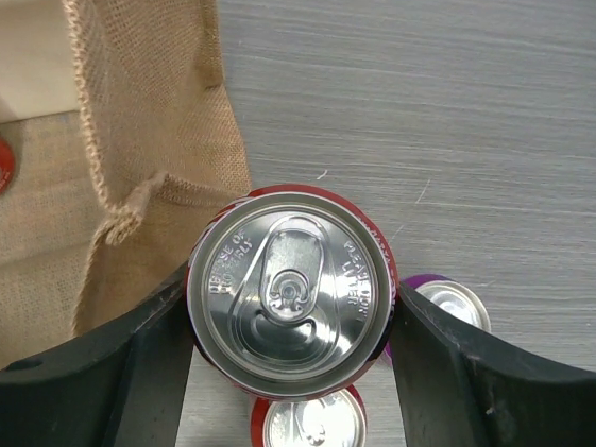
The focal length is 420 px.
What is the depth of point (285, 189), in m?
0.12
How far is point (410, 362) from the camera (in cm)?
11.2
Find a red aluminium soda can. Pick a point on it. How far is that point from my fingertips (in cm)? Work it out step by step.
Where the fingertips would meet: pixel (290, 289), depth ~ 14.9 cm
Red aluminium soda can: pixel (292, 274), depth ~ 12.0 cm
Forward = object depth - fingertip depth = 12.0 - 14.9 = -2.9 cm
Right of the fingertips ~ 0.1 cm
Down from the fingertips ~ -0.8 cm
Distance = sqrt(forward**2 + right**2 + down**2) = sqrt((-2.9)**2 + 0.1**2 + (-0.8)**2) = 3.0 cm
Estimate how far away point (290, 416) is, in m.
0.21
